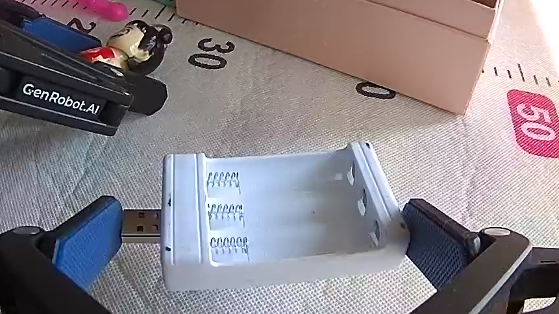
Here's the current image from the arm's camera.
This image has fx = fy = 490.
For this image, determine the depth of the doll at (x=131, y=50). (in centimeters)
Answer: 25.9 centimeters or so.
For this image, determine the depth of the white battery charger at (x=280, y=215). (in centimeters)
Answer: 13.2 centimeters or so.
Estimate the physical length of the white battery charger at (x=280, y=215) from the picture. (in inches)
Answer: I make the white battery charger at (x=280, y=215) about 2.6 inches.
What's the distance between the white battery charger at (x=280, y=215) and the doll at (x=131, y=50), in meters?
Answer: 0.158 meters or so.
